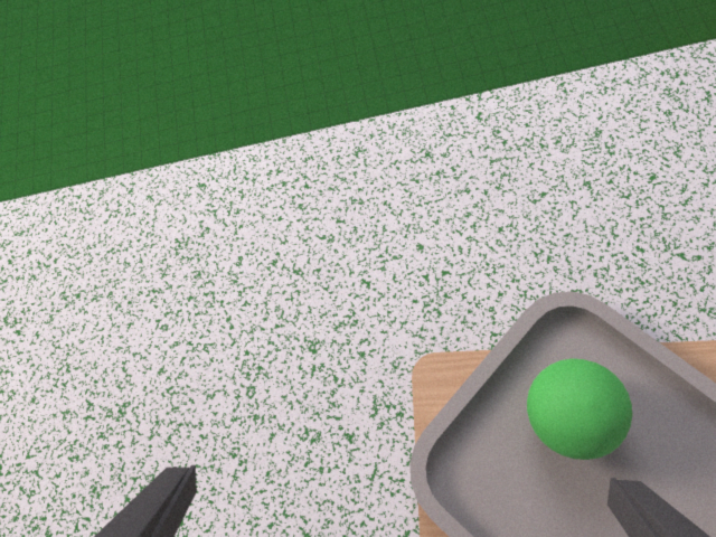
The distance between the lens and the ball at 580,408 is 211 mm.
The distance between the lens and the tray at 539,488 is 240 mm.
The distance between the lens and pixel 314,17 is 1215 mm.
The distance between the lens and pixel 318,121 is 1129 mm.
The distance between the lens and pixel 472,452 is 248 mm.
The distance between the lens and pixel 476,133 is 303 mm.
